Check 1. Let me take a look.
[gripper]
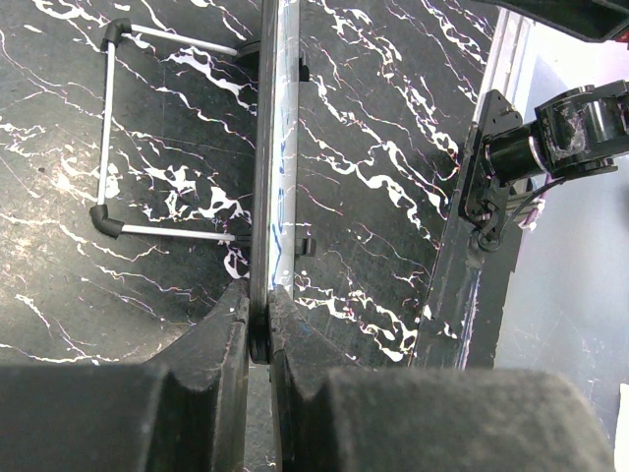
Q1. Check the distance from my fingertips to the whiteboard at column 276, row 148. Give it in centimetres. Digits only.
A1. 5

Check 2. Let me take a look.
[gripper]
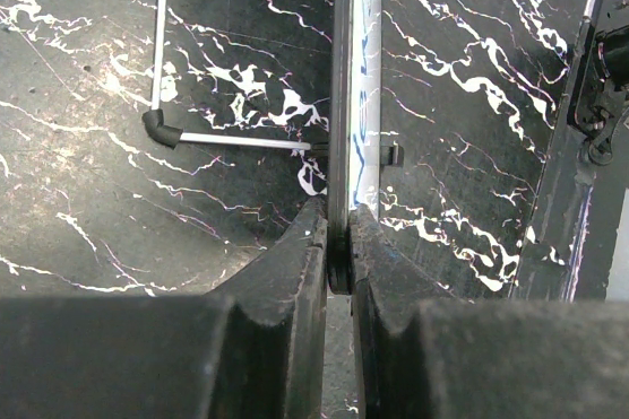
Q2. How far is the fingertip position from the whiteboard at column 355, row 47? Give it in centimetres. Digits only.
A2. 5

